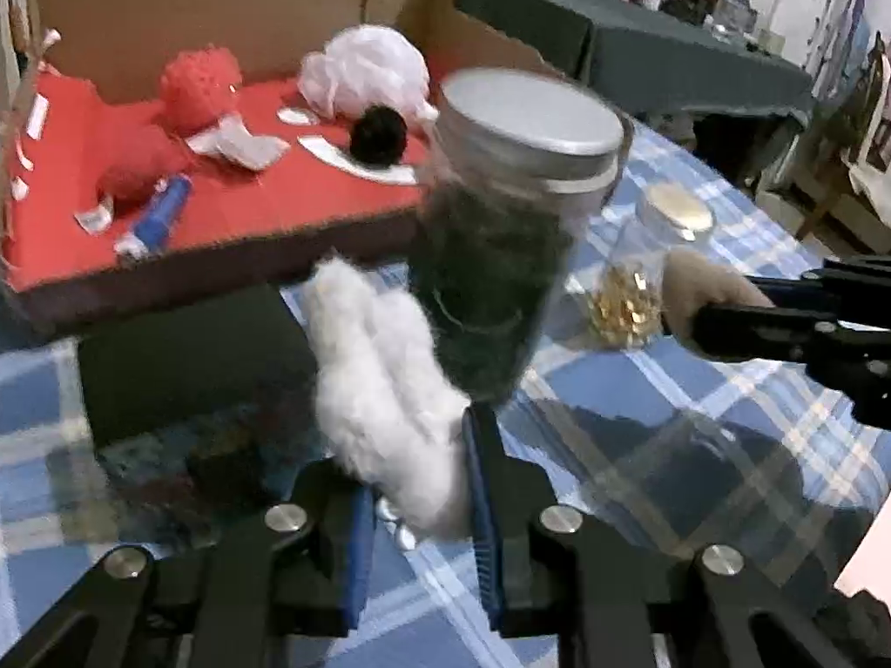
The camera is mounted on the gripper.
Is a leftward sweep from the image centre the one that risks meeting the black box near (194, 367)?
yes
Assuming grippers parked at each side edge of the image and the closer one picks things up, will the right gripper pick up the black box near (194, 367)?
no
